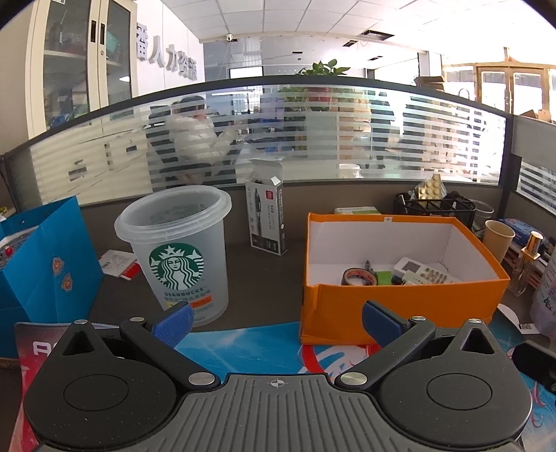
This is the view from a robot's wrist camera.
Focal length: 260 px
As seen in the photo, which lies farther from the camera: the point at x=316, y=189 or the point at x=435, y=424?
the point at x=316, y=189
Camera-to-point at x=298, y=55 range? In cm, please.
424.7 cm
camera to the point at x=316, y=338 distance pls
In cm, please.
31.1 cm
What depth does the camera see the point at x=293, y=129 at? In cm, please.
47.5 cm
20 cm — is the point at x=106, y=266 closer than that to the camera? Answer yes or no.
no
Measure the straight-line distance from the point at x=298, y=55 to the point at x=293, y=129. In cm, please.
515.5 cm
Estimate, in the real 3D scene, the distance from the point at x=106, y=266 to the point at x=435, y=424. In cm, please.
63.6 cm
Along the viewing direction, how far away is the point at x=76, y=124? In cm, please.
41.7 cm
